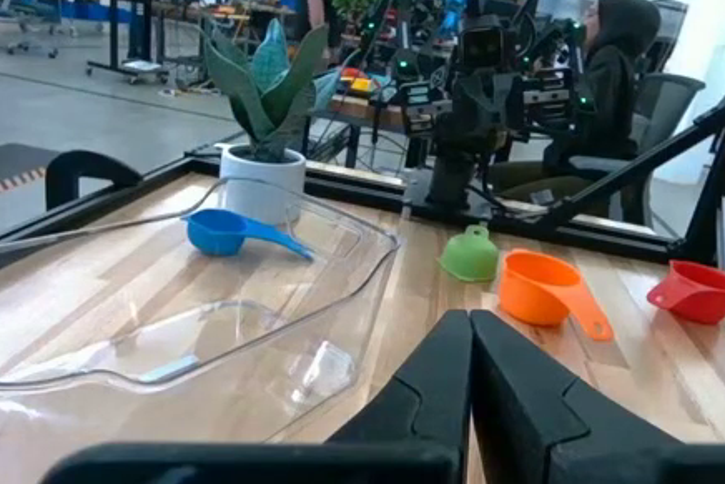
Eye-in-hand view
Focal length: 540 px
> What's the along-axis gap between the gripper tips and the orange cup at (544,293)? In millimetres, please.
370 millimetres in the pointing direction.
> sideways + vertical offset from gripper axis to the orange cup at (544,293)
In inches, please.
To line the gripper up with the orange cup at (544,293) in its own frame, it should move 4.1 inches right and 6.5 inches down.
